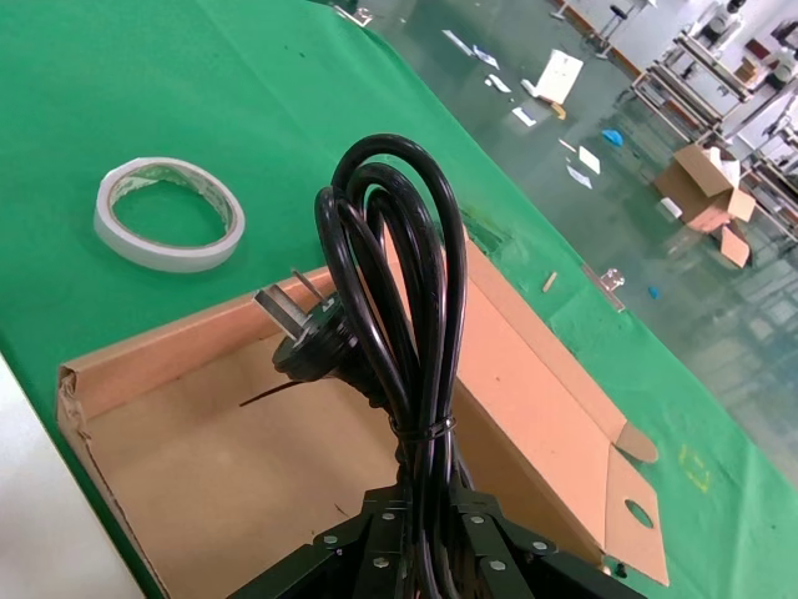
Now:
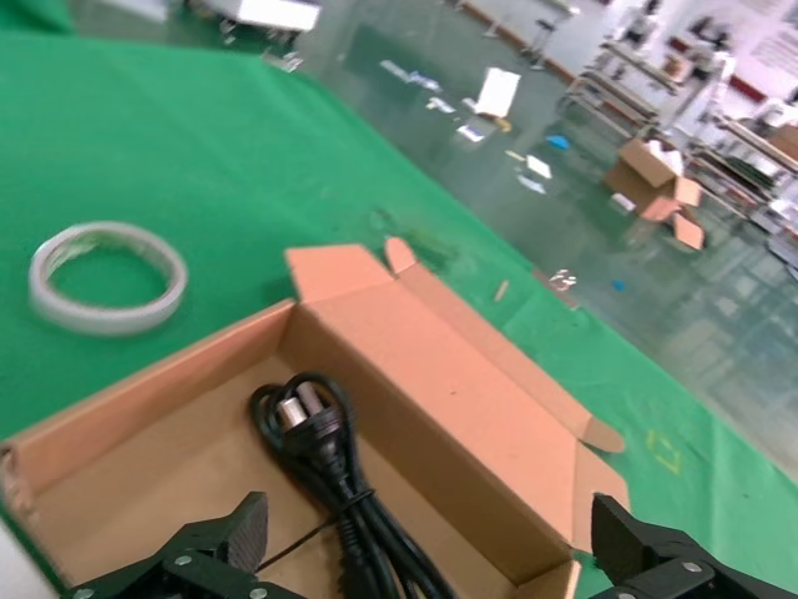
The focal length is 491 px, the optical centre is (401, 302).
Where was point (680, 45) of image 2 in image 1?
[759, 49]
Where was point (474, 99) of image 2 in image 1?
[533, 81]
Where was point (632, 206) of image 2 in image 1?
[680, 213]
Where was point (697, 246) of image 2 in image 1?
[741, 263]
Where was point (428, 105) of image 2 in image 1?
[486, 81]
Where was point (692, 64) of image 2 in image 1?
[769, 71]
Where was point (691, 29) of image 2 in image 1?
[776, 33]
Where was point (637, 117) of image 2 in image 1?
[700, 121]
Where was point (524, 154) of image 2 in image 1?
[576, 144]
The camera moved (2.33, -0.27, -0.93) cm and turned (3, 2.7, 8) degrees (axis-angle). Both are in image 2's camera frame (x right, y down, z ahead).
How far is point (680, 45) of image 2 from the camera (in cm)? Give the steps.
In image 1: (759, 49)
Lens distortion: small
Corrected for the turn = (759, 49) rotated by (-3, -2.7, -8) degrees = (682, 45)
Disparity in x = 682 - 680 = 2 px, too small to triangulate
Estimated depth ≈ 597.4 cm
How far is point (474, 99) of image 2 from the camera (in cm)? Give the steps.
In image 1: (533, 81)
Lens distortion: small
Corrected for the turn = (533, 81) rotated by (-3, -2.7, -8) degrees = (477, 99)
Disparity in x = 477 - 474 = 3 px, too small to triangulate
Estimated depth ≈ 416.0 cm
